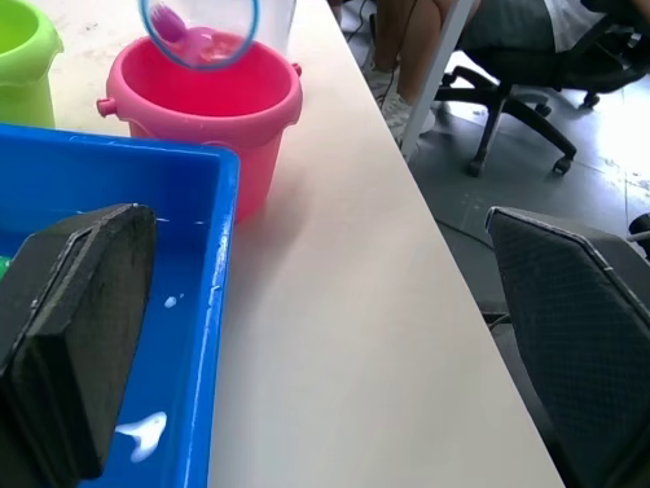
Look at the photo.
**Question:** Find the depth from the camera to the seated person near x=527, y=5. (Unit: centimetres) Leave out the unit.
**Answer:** 128.6

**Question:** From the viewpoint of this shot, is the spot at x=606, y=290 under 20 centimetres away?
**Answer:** Yes.

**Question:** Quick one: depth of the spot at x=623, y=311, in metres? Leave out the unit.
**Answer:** 0.065

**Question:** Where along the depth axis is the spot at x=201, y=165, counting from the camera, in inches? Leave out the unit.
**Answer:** 10.3

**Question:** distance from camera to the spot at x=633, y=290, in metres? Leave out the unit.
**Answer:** 0.066

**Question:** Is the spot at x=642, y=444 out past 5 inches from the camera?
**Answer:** No.

